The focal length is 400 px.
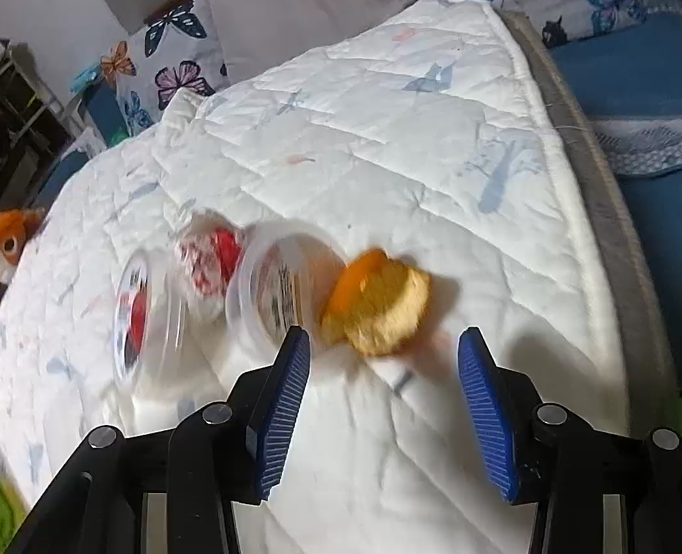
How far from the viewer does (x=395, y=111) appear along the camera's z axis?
27.0 cm

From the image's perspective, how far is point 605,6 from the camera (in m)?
0.631

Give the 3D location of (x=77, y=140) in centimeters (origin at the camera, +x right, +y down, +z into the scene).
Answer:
(-127.7, -59.7, 152.1)

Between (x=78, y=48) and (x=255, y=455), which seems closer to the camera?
(x=255, y=455)

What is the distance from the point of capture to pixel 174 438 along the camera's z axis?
7.2cm

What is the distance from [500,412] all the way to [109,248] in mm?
400

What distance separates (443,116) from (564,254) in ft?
0.438

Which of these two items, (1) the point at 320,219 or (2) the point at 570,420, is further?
(1) the point at 320,219

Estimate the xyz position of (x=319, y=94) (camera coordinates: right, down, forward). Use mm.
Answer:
(-23, -165, 338)

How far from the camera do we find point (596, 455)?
0.061 meters

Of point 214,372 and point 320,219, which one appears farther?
point 320,219

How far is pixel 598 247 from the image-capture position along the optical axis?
0.153 metres

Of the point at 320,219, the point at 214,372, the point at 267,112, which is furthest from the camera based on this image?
the point at 267,112

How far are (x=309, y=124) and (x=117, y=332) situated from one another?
0.718 feet

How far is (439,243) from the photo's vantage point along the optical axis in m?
0.190

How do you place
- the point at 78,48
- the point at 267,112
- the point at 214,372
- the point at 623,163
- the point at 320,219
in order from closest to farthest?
the point at 214,372
the point at 320,219
the point at 267,112
the point at 623,163
the point at 78,48

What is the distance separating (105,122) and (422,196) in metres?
1.724

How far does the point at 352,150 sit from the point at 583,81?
2.217 feet

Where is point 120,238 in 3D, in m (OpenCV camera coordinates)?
(-0.226, -0.033, 0.362)

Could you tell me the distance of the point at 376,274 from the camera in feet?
0.542

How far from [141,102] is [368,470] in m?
1.362

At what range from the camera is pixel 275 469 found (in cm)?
8.3

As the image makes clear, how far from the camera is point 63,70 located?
136.0 centimetres
